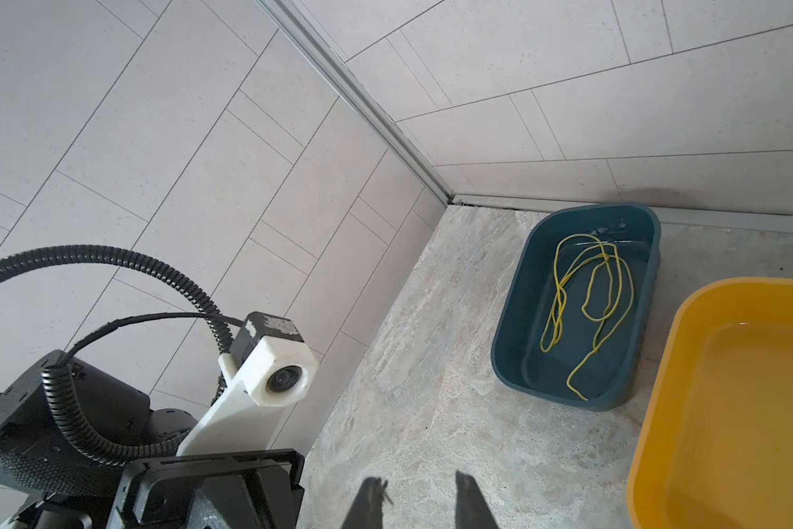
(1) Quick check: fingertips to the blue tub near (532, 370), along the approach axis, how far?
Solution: ~322 mm
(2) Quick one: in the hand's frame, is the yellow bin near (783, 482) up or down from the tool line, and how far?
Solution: down 173 mm
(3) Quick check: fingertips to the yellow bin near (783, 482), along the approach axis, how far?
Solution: ~132 mm
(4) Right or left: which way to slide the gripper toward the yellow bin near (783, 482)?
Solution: right
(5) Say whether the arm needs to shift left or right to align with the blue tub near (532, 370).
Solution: right
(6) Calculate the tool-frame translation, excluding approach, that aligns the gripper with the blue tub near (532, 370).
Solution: right 160 mm; down 214 mm
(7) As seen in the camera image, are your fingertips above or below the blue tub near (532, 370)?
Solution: below
